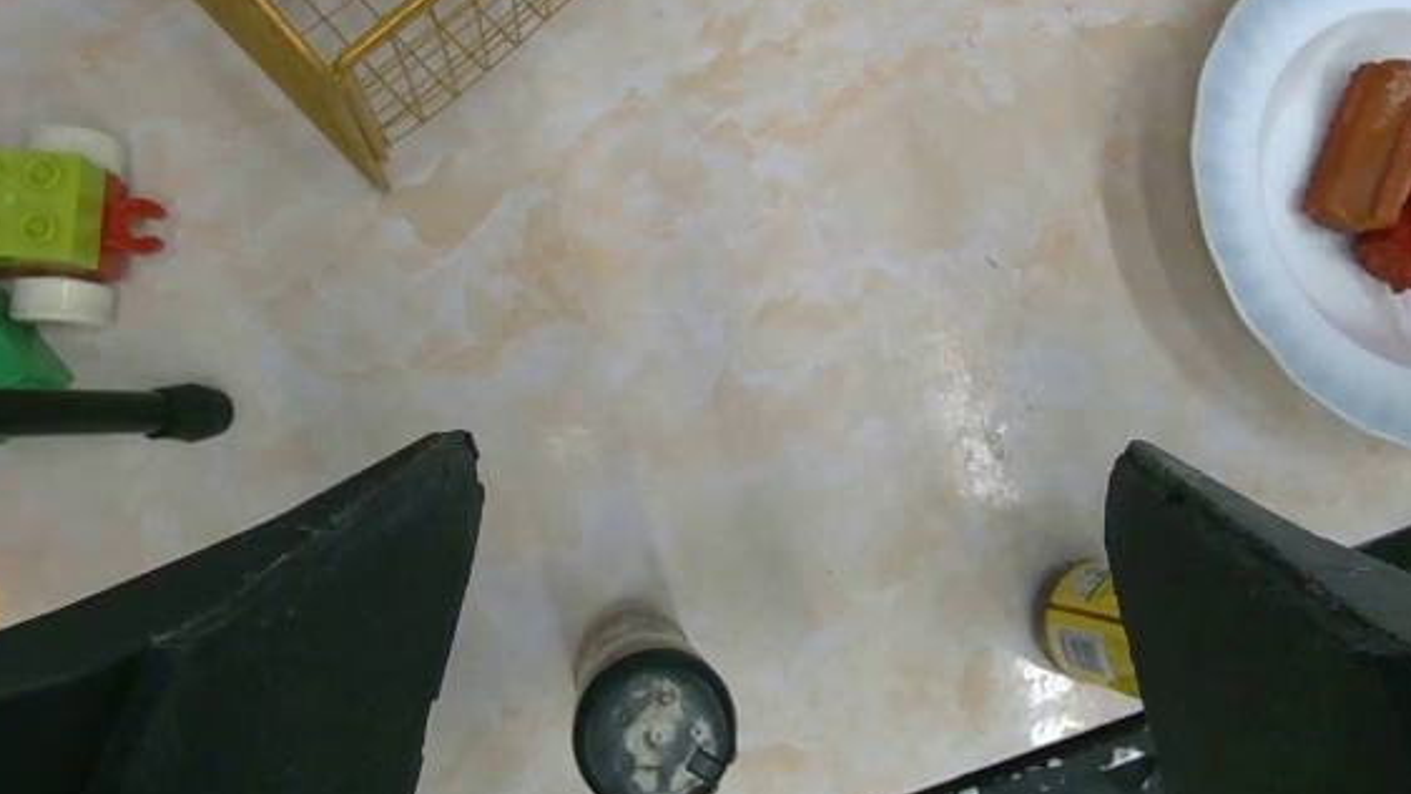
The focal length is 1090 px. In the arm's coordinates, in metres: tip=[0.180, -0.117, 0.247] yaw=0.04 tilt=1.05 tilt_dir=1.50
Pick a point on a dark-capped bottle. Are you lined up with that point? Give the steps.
Dark-capped bottle: pixel (654, 734)
Going straight down, the gripper lands at: (651, 499)
Gap right in the picture ≈ -0.005 m
Gap up in the picture ≈ -0.060 m
Picture right, in the arm's axes = (cos(yaw), sin(yaw)) = (cos(0.04), sin(0.04)) = (0.999, 0.040)
Picture up, in the arm's axes = (-sin(yaw), cos(yaw)) = (-0.040, 0.999)
Move = gap right * picture right + gap up * picture up = -0.005 * (0.999, 0.040) + (-0.060) * (-0.040, 0.999) = (-0.003, -0.060) m
Goal = tip + move = (0.180, -0.117) + (-0.003, -0.060) = (0.177, -0.177) m
Distance to move = sqrt((-0.003)^2 + (-0.060)^2) = 0.060 m
Lined up (within 0.02 m)? 0.060 >= 0.02, so no
